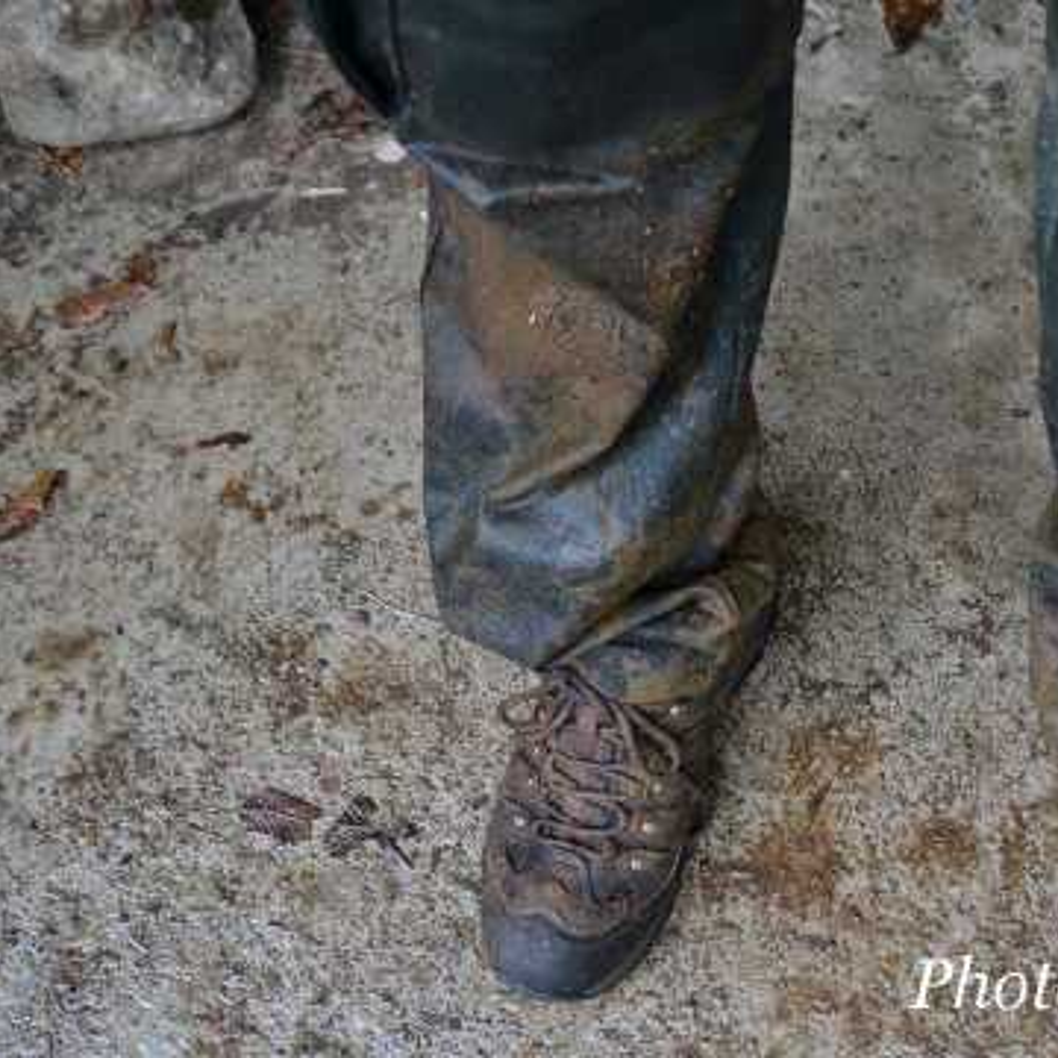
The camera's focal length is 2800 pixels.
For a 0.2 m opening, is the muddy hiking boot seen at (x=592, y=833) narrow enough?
yes
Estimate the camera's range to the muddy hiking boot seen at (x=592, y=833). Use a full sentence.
As far as I can tell, the muddy hiking boot seen at (x=592, y=833) is 1.42 m from the camera.
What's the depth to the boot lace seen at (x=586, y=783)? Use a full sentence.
In camera coordinates, the boot lace seen at (x=586, y=783) has a depth of 1.43 m.
